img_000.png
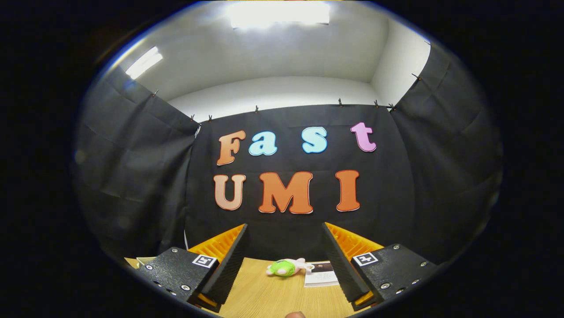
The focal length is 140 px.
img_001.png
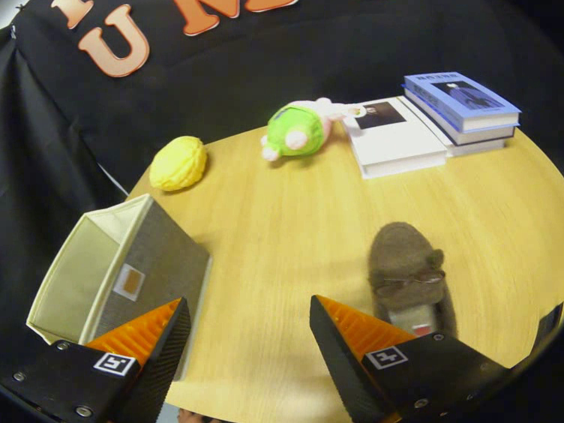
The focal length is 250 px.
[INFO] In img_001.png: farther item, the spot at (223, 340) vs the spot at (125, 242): spot at (223, 340)
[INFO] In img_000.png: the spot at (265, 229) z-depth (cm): 86.4
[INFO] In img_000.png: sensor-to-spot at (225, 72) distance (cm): 195.0
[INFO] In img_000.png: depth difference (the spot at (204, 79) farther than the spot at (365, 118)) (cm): 91.6
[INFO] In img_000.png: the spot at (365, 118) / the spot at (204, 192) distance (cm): 156.8
